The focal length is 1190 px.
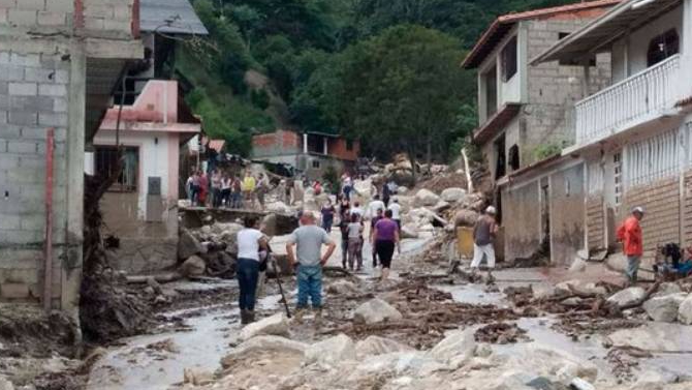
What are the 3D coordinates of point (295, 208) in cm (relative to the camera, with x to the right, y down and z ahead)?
(-197, 53, 4668)

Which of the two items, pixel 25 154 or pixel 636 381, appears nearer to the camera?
pixel 636 381

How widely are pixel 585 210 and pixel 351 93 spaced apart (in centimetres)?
3578

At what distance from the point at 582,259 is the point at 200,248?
991 centimetres

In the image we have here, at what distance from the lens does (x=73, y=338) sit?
15.5 meters

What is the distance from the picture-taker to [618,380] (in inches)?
391

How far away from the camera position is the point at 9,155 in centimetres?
1578

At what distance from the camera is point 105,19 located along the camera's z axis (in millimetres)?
16224

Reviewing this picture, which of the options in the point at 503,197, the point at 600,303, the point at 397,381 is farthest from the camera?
the point at 503,197

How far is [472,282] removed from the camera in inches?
877

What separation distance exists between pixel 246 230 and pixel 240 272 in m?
0.58

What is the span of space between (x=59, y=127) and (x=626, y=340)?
790 centimetres

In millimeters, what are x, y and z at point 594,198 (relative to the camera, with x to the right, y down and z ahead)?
(5285, 66, 25190)

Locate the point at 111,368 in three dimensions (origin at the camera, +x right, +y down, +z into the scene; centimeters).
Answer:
(-264, 195, 1336)

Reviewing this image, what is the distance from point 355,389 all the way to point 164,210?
875 inches

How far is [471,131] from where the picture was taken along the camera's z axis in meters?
48.5

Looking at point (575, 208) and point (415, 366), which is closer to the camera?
point (415, 366)

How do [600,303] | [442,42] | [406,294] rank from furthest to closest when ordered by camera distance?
[442,42] → [406,294] → [600,303]

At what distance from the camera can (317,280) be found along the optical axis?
54.5 feet

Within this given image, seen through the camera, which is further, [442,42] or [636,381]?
[442,42]

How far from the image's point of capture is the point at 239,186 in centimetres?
4220

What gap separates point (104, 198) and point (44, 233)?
1444 centimetres

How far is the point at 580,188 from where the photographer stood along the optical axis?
2633 cm
